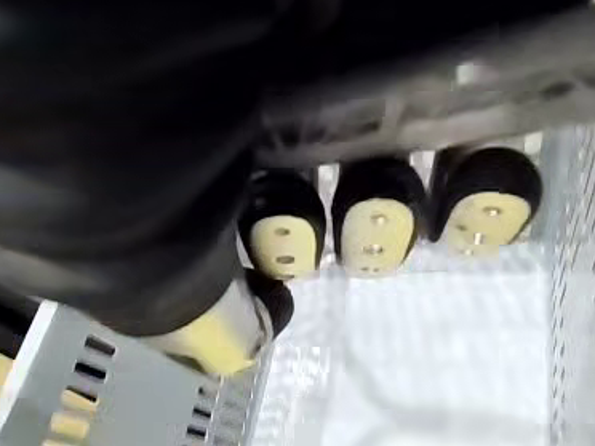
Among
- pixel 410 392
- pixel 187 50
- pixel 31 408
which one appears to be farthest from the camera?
pixel 410 392

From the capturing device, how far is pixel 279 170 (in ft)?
0.28

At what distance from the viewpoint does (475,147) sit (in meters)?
0.10

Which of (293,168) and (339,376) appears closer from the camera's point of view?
(293,168)

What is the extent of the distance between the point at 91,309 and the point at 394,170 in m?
0.06

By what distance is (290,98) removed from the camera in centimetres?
6.3

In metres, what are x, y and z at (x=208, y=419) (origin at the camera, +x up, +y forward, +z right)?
(-0.127, 0.298, -0.057)

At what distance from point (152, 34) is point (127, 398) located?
237mm

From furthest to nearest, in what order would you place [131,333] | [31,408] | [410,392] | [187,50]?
[410,392] → [31,408] → [131,333] → [187,50]

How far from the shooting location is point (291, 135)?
6.7cm

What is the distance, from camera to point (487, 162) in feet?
0.31

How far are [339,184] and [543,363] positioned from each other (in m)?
0.26

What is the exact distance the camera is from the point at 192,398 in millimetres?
290

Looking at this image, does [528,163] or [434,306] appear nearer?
[528,163]

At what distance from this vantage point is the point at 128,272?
6.2 cm

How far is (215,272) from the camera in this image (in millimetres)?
72

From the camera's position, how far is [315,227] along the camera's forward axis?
0.311 feet

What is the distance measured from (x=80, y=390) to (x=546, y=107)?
0.23 metres

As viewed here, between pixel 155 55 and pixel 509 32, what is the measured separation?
0.125ft

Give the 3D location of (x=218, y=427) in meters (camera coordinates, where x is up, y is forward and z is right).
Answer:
(-0.136, 0.304, -0.052)

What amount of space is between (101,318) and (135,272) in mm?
14

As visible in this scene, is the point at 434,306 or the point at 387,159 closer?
the point at 387,159

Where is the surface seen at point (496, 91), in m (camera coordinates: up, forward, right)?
(0.014, 0.058, 0.022)
